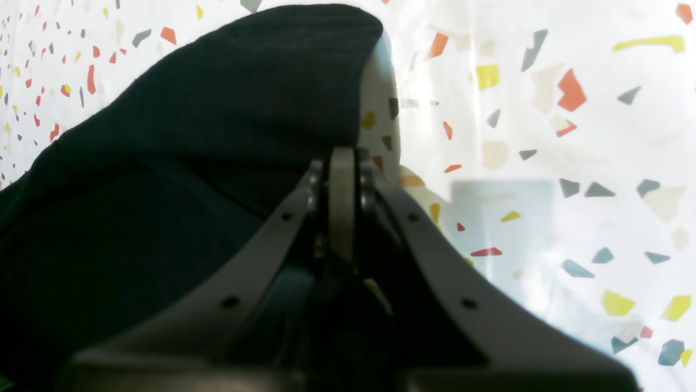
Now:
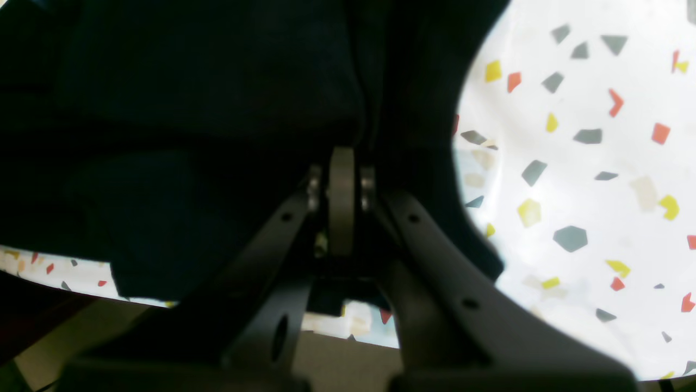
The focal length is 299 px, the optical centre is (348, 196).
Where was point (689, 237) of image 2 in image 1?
out of view
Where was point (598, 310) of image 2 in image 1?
out of view
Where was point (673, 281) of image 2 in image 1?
out of view
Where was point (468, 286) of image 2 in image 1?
on the gripper
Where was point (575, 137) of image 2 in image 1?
out of view
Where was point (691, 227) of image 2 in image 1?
out of view
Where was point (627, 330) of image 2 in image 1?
out of view
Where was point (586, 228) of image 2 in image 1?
out of view
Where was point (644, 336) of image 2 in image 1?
out of view
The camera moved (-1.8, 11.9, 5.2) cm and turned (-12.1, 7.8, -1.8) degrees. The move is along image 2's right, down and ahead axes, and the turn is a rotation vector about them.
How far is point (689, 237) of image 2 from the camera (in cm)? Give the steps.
Match in image 1: out of view, so can't triangulate
Estimated depth ~ 13.1 cm
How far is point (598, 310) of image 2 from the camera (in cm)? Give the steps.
Match in image 1: out of view, so can't triangulate
Estimated depth ~ 15.2 cm
